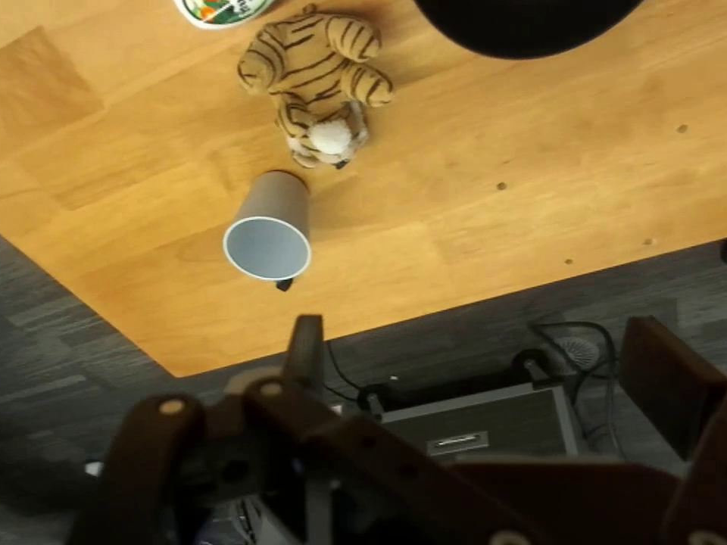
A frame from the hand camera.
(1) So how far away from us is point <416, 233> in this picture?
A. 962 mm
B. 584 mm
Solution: B
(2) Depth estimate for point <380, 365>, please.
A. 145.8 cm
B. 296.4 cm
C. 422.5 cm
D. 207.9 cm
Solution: D
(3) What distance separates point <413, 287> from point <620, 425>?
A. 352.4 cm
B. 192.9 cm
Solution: B
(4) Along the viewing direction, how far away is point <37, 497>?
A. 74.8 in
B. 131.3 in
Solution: B
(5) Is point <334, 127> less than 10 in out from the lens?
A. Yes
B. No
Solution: B
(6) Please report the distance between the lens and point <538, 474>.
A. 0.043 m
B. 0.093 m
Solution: B
